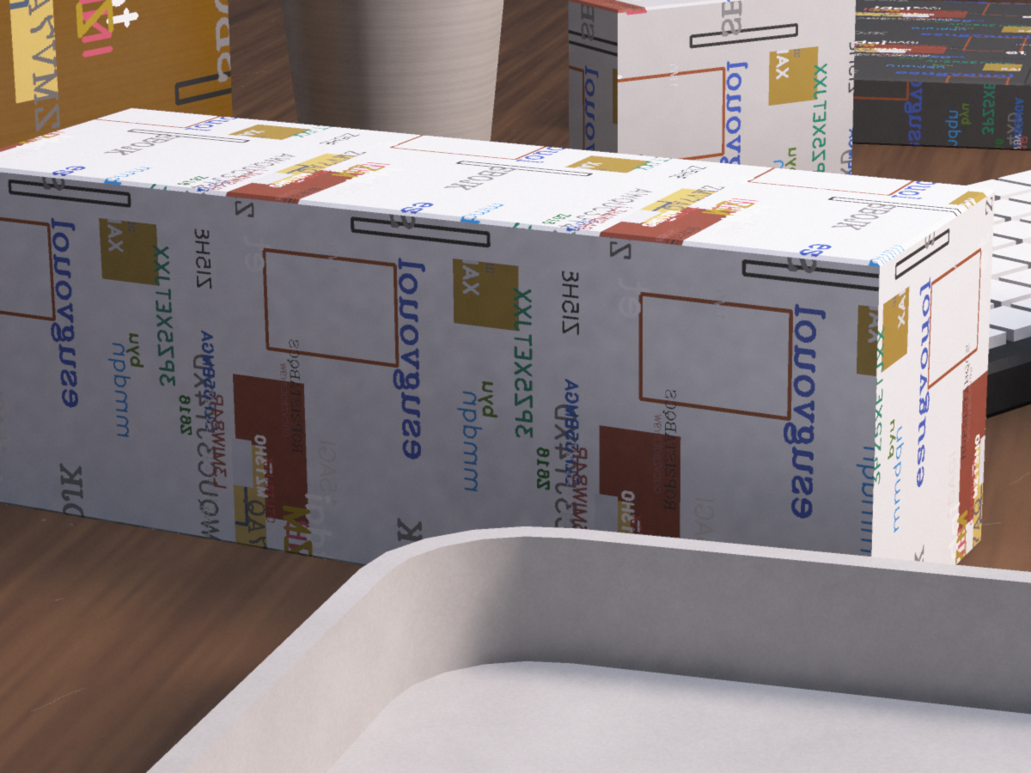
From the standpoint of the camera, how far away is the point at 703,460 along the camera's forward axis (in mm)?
527

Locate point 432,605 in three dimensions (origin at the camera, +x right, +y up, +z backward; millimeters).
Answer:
(-15, -40, -502)

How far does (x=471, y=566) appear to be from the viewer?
50.5 cm

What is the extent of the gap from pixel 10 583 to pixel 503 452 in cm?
10.5

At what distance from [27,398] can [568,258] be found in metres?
0.138

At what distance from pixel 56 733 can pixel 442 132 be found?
0.324m

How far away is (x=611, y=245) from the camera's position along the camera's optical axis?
524mm

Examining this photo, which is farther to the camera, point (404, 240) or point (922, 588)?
point (404, 240)

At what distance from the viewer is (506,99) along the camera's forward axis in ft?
3.482

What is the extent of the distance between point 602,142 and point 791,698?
359 millimetres

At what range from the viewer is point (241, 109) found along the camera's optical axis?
1047 millimetres

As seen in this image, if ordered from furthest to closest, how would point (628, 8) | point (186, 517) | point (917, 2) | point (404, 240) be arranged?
point (917, 2)
point (628, 8)
point (186, 517)
point (404, 240)

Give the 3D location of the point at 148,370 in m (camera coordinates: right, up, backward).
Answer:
(-0.077, 0.003, -0.582)

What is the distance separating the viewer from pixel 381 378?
1.823 ft

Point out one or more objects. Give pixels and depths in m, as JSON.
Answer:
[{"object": "box", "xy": [715, 81], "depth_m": 0.834}]

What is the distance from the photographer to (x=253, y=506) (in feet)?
1.898

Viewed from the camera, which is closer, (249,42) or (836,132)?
(836,132)

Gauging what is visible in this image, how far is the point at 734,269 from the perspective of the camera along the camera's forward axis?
0.513 m
